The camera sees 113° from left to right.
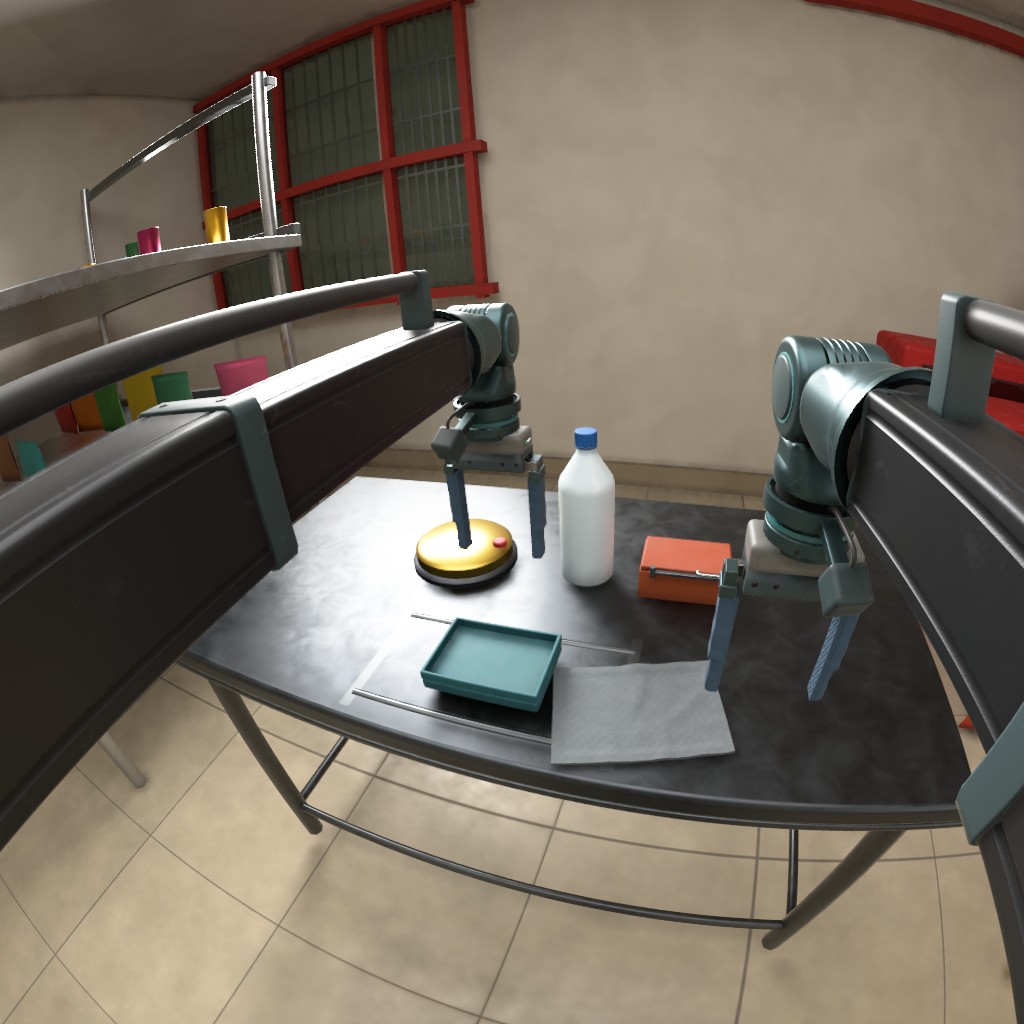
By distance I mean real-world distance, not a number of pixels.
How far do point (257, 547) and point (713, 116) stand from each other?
9.218 ft

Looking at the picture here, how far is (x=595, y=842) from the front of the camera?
3.728 feet

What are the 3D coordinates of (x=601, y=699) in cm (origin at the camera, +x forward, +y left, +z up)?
(62.9, -11.5, -24.1)

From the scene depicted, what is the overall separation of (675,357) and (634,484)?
77.8 centimetres

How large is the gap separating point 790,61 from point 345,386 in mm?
2916

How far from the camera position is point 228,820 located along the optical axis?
1185 mm

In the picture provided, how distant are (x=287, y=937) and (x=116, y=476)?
137.8cm

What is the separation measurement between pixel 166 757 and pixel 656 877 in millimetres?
1591

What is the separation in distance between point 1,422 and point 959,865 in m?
1.818

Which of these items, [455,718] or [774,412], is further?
[455,718]

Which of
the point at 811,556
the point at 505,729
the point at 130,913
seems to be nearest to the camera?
the point at 811,556

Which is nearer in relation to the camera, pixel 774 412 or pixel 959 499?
pixel 959 499

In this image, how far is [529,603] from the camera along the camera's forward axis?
0.827 metres

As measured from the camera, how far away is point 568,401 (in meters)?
2.888

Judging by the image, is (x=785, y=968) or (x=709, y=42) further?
(x=709, y=42)

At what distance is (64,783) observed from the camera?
1184mm

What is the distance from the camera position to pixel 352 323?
10.132 feet

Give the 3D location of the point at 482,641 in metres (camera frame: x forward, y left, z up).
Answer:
(0.712, 0.042, -0.182)

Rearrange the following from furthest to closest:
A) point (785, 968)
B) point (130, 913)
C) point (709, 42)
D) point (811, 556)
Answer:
point (709, 42)
point (130, 913)
point (785, 968)
point (811, 556)

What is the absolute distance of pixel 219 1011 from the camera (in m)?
0.663

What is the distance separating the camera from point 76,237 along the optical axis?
200.0 cm

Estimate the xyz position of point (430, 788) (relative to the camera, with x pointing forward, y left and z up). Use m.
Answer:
(1.324, 0.233, -0.792)

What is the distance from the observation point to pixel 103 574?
0.120m
